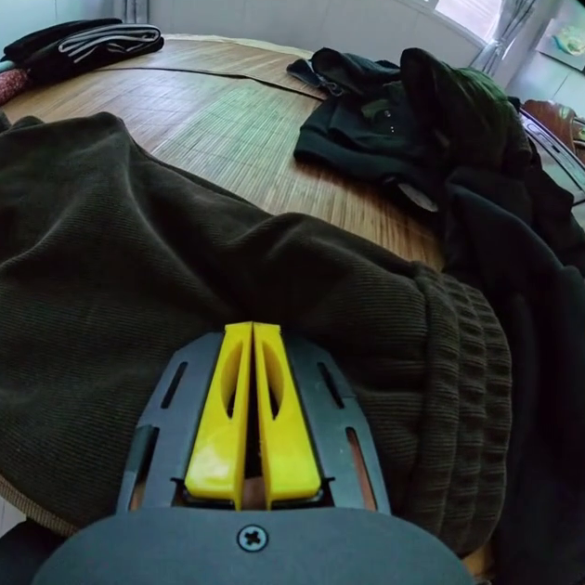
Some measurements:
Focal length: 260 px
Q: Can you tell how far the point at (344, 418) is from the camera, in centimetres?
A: The depth is 9.0 cm.
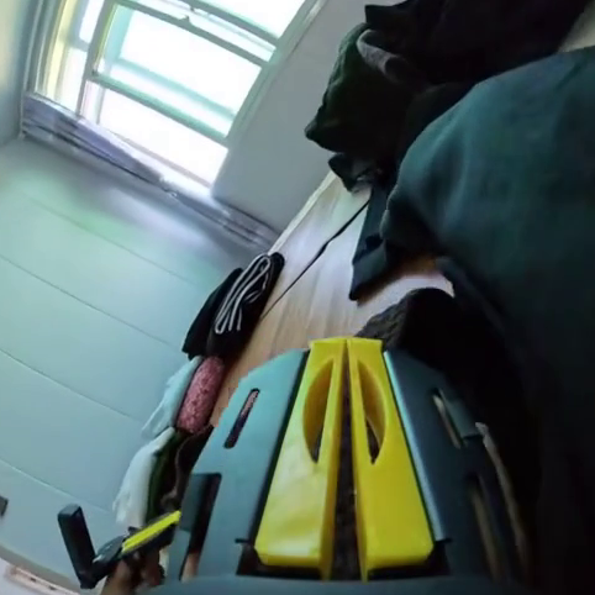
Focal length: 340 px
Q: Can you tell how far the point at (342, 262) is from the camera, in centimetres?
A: The depth is 66.2 cm.
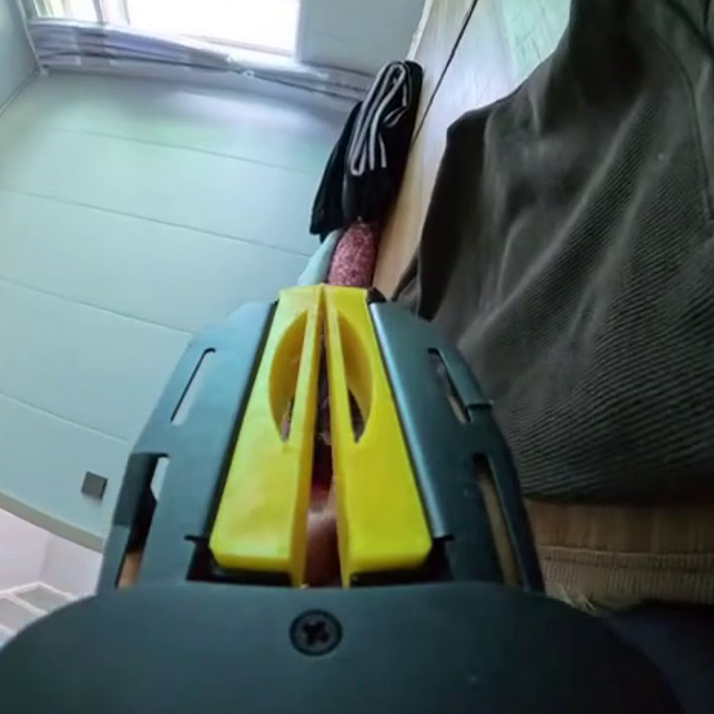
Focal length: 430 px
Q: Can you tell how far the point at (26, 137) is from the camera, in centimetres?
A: The depth is 202.5 cm.
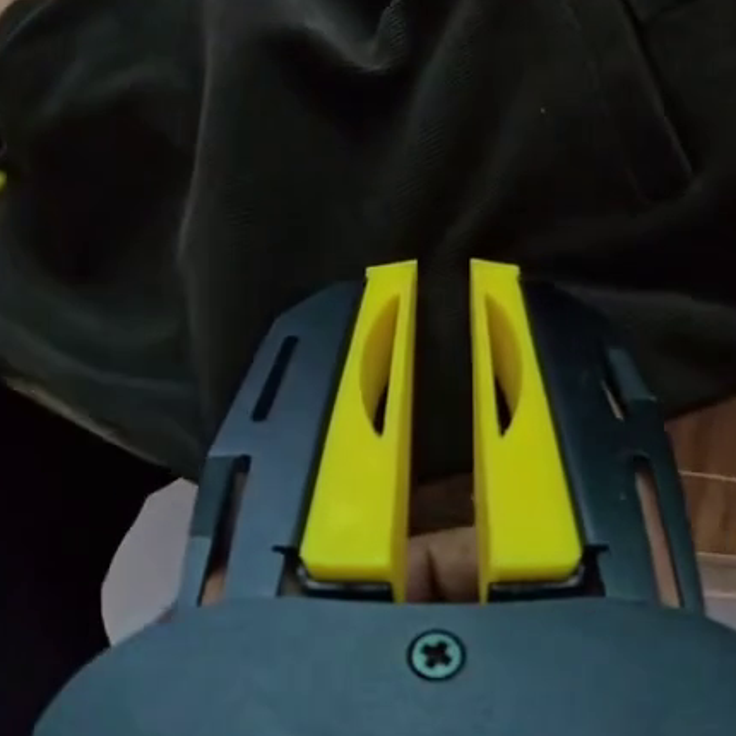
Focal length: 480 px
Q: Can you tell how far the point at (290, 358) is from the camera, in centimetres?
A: The depth is 9.9 cm.
